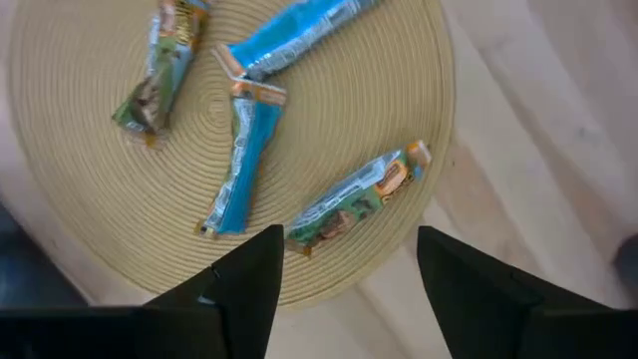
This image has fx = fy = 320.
Sideways move to line up with the orange-and-blue granola bar seen at <356, 195>, please. I need it in centimetres. Write "NOT_FOUND" for anything that's not in the picture.
right by 1.5
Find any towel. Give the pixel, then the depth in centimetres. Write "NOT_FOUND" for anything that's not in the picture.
NOT_FOUND
